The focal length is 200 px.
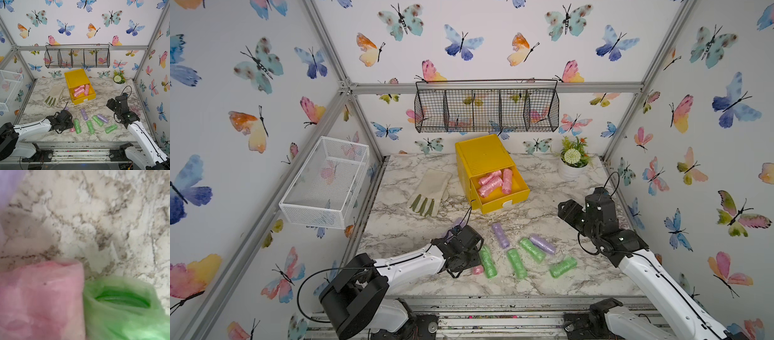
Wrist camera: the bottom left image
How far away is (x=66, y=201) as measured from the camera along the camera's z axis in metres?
0.11

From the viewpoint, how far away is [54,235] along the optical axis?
0.347 ft

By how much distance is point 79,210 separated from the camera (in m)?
0.11

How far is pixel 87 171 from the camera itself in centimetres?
11.2

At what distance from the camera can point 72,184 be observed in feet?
0.35

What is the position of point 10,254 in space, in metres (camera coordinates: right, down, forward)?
(-0.036, 0.000, 0.094)

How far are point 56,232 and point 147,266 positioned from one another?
67 millimetres

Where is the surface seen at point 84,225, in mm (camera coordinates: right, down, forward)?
(-2, -15, 115)

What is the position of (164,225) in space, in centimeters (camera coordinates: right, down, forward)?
(4.7, -1.7, 14.7)

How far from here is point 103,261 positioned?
12.5 cm

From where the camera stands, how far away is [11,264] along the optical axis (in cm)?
9.4

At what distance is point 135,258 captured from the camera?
13.8 cm

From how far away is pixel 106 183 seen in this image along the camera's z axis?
0.392 feet
